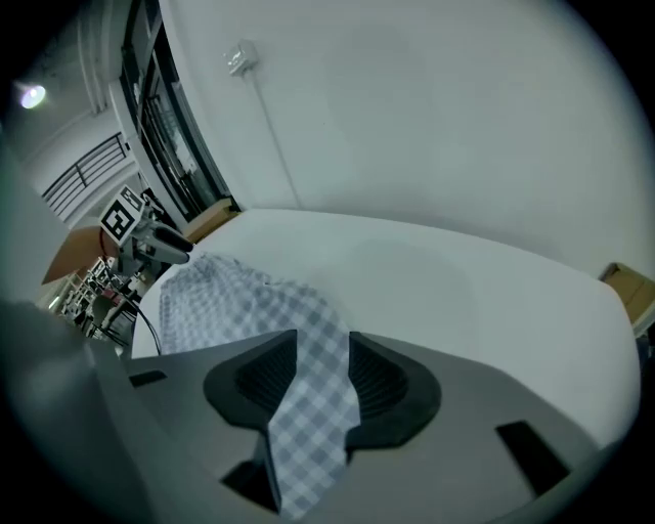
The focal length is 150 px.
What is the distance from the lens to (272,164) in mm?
440

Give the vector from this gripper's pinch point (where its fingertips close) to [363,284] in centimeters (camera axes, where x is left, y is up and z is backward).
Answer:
(-5.7, 2.0, -8.6)

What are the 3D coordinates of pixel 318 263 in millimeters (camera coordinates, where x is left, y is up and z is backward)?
(9, -9, -244)

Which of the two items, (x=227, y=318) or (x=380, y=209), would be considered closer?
(x=227, y=318)

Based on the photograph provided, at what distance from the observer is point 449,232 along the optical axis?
214 millimetres

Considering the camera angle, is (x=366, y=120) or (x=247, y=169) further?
(x=247, y=169)

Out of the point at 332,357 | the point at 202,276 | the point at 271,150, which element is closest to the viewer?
the point at 332,357

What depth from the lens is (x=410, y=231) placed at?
0.795ft

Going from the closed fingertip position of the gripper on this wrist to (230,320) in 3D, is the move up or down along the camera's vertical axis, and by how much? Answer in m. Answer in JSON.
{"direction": "down", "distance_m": 0.038}

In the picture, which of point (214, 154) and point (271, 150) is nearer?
point (271, 150)

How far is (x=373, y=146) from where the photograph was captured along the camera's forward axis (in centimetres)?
28.1

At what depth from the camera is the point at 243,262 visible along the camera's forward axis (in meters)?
0.31

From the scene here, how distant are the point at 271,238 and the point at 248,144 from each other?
36.4cm

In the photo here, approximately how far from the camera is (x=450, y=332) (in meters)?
0.12

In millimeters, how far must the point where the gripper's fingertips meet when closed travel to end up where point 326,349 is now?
49

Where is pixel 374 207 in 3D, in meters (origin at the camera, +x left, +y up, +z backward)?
(-0.128, 0.131, -0.380)

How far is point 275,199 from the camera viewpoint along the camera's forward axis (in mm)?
544

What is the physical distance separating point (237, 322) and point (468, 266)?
0.32 metres

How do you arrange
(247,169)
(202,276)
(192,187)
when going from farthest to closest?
(192,187) → (247,169) → (202,276)

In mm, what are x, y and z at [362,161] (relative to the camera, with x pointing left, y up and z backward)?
(-87, 220, -314)

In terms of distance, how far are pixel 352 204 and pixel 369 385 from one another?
40.2cm

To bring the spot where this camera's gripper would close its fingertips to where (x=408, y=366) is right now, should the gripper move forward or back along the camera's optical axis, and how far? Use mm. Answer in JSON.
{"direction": "back", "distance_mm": 55}

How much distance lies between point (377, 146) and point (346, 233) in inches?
7.95

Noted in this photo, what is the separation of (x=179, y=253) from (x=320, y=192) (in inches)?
14.98

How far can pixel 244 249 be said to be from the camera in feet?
1.17

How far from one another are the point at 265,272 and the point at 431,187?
376 millimetres

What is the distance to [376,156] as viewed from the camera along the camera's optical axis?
0.956 ft
